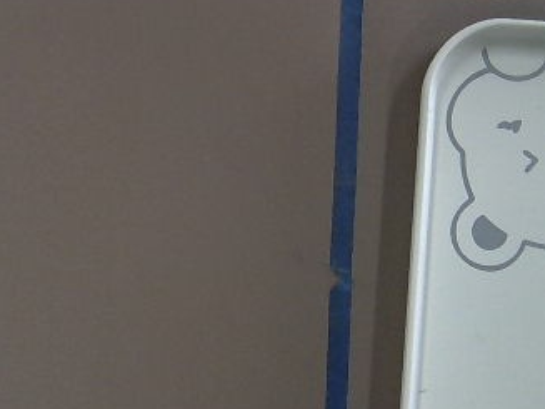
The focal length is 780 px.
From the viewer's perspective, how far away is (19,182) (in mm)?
336

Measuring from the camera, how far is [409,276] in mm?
357

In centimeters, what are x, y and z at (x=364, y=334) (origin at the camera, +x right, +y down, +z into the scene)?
(4.1, 5.9, 35.7)

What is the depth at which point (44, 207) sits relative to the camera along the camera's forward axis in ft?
1.108

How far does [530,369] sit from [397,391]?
0.061 m

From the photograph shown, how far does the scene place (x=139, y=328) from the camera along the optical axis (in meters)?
0.345

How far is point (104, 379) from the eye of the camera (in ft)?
1.127

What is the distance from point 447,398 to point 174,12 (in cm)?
21.2

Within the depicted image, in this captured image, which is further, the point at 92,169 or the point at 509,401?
the point at 509,401

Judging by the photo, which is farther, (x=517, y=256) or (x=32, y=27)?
(x=517, y=256)

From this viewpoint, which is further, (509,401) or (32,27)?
(509,401)

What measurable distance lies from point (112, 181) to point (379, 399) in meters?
0.156

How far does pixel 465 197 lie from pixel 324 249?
6.8cm

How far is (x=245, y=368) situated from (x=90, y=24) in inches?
6.64

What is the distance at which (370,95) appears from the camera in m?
0.354

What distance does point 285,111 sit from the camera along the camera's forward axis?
35.0cm

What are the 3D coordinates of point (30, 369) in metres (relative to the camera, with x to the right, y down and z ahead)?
(-0.108, 0.074, 0.339)

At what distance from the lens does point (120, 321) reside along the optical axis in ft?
1.127

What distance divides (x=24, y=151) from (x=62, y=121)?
0.022 metres

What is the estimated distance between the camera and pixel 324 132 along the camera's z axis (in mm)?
352

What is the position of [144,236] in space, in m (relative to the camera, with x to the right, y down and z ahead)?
(-0.057, 0.014, 0.344)
